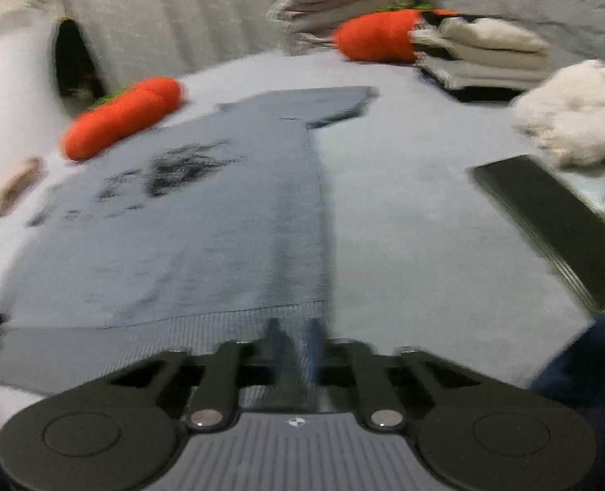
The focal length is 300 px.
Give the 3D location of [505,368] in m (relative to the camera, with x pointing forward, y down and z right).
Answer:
(0.116, 0.059, 0.099)

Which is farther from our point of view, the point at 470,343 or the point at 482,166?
the point at 482,166

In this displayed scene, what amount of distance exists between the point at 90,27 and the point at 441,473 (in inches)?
126.30

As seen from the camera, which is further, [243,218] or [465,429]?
[243,218]

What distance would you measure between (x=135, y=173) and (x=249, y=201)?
0.252 meters

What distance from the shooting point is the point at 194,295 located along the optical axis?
19.1 cm

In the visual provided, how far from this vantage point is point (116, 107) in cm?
57.0

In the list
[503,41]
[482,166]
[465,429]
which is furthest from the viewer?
[503,41]

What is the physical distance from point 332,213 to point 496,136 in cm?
21.8

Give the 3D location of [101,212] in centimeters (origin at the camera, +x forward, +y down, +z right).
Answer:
(33.0, -4.3, -25.7)

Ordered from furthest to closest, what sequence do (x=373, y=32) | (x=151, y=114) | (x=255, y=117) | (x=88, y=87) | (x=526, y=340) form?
(x=88, y=87) → (x=151, y=114) → (x=373, y=32) → (x=255, y=117) → (x=526, y=340)

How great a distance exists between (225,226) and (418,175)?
16.7 cm

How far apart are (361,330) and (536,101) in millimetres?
338

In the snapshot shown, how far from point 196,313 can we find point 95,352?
0.085m

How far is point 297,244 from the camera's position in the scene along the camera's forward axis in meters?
0.207

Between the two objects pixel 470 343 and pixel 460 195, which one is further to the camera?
pixel 460 195

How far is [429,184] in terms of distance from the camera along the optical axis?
0.234 meters

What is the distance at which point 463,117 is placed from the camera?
0.320 metres

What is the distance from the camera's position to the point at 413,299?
16.0 cm

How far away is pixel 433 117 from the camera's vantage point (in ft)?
1.081

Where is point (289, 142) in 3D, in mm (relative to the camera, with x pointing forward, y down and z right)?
(330, -116, -14)

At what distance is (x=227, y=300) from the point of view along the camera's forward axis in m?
0.183

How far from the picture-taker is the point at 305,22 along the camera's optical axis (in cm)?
89.0
